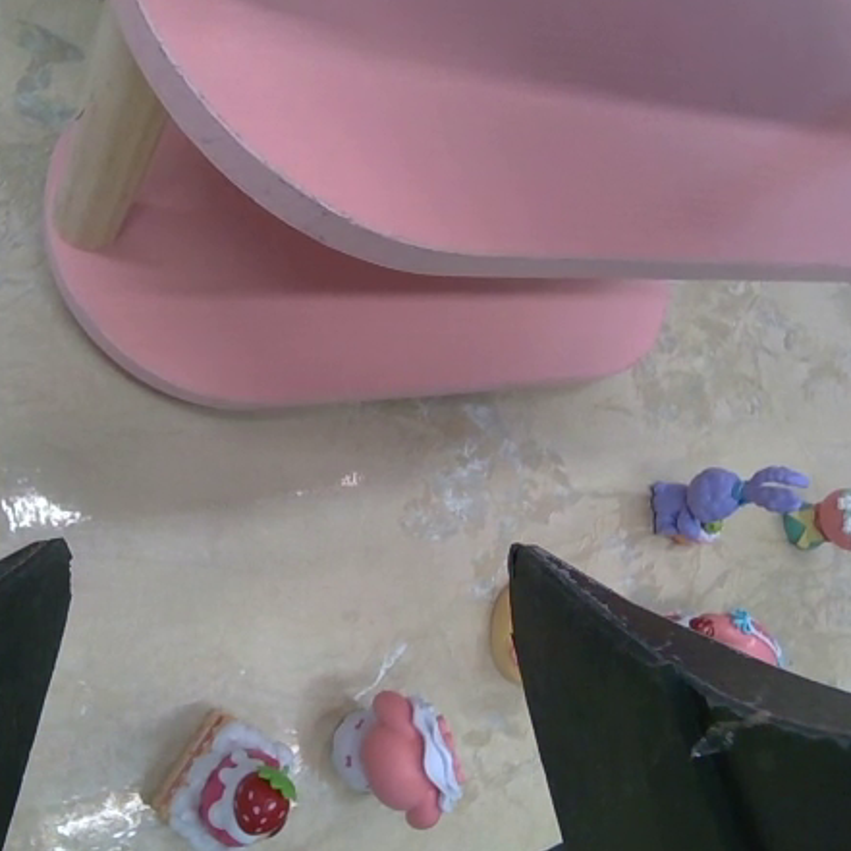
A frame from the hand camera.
<question>How close are the fingertips to the purple-blue bunny, distance-wise?
(a) 400 millimetres (b) 879 millimetres (c) 183 millimetres</question>
<answer>a</answer>
<question>Along the viewing direction, how far away is the strawberry cake toy located at <226, 794>?
(a) 47 millimetres (b) 284 millimetres (c) 85 millimetres (d) 156 millimetres</question>
<answer>b</answer>
<question>left or right of the jaws: the strawberry cake toy located at <226, 794>
(a) right (b) left</question>
<answer>b</answer>
